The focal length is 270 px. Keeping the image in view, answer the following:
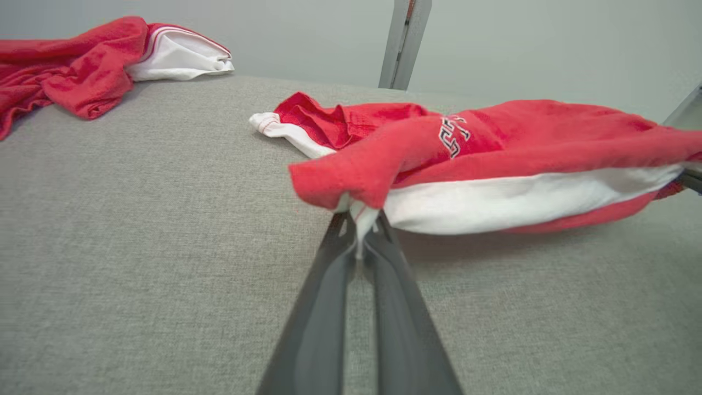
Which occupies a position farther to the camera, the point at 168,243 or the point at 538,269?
the point at 538,269

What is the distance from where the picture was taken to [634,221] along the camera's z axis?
225 mm

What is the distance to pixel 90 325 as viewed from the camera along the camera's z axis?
0.401 feet

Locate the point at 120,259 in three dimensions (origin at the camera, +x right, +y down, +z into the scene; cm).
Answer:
(-12.9, 3.9, 14.5)

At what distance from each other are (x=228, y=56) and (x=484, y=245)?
0.375m

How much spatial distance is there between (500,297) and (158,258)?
0.202 meters

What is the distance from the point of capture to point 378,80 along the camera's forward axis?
0.652m

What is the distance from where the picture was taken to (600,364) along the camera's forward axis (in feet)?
0.466

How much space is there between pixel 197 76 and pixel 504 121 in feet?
1.119

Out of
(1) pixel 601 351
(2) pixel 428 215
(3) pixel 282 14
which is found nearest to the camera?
(2) pixel 428 215

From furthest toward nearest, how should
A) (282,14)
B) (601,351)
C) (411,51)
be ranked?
(411,51)
(282,14)
(601,351)

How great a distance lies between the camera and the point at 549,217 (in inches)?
5.26

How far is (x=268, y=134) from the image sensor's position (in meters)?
0.226

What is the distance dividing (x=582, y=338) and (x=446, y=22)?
2.066 ft

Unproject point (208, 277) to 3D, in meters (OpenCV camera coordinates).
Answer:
(-0.078, 0.048, 0.145)

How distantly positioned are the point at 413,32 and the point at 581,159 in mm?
570

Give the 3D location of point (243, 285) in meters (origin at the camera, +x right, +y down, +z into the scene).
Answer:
(-0.058, 0.052, 0.145)

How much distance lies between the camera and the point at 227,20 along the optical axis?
527 mm

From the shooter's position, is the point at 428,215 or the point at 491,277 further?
the point at 491,277

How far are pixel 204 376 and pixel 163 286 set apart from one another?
0.052 m

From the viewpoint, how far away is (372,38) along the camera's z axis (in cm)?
58.6

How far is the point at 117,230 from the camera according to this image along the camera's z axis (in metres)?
0.157
